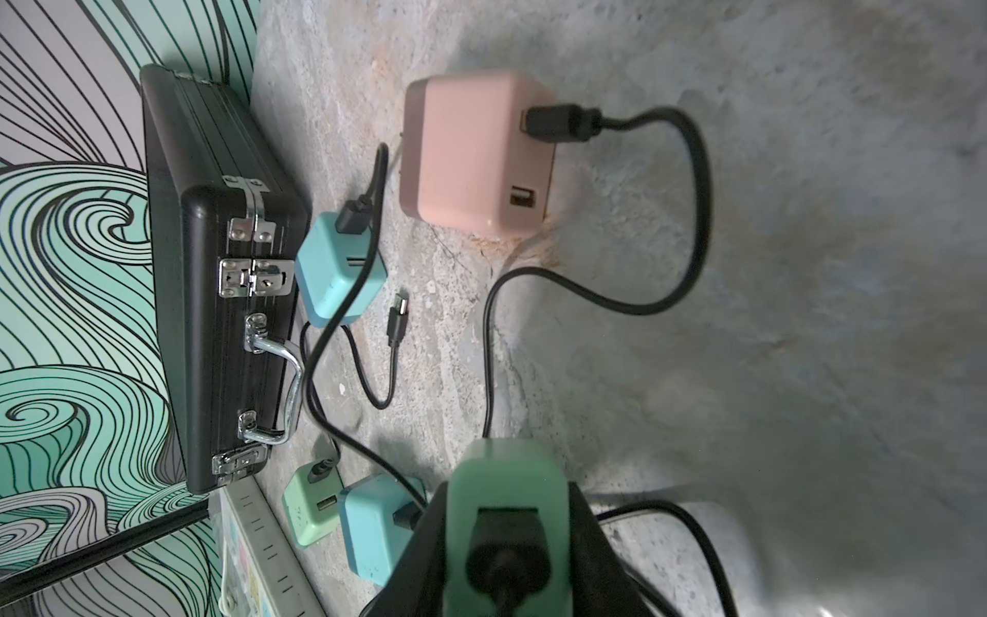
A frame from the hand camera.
Would the camera flash's light be stronger by the time it reached the blue square socket block at [330, 258] than at the power strip?
Answer:
Yes.
Moving straight at a fixed speed, which of the blue square socket block at [330, 258] or the power strip would take the camera more seconds to touch?
Answer:
The power strip.
With sorted(objs, key=lambda o: -o.x), would the blue square socket block at [330, 258] appear before or after a detection at the image's centre column?
Answer:
After.
After a horizontal flip of this frame, like a selfie preview, where would the green charger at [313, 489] appear: left or right?
Answer:
Right.
